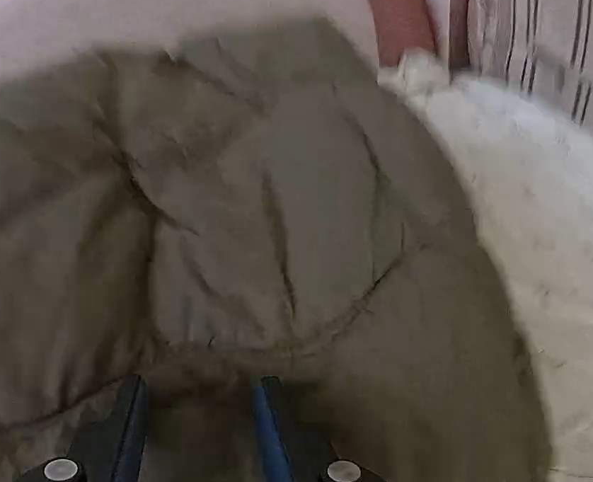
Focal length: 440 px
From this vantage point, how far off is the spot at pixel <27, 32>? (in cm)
The spot at pixel <27, 32> sits about 34.8 centimetres away.

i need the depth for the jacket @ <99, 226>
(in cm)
Somewhere near 14.8 centimetres.

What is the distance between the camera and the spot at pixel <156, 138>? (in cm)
That's 18.0 centimetres.

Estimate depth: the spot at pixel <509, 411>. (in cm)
Close to 12.1 centimetres.

